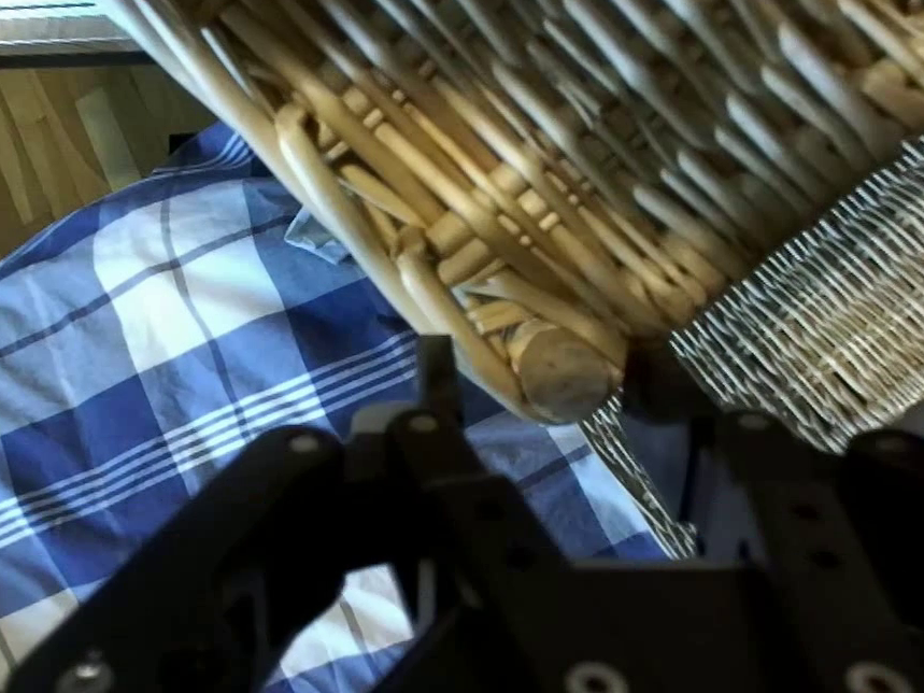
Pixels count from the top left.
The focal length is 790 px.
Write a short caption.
A dark gripper reaches toward woven wicker above a blue and white checked cloth.
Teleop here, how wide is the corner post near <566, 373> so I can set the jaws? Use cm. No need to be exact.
2
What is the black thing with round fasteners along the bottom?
It's the gripper that the camera is mounted on.
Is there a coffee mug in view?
No, there's no mug.
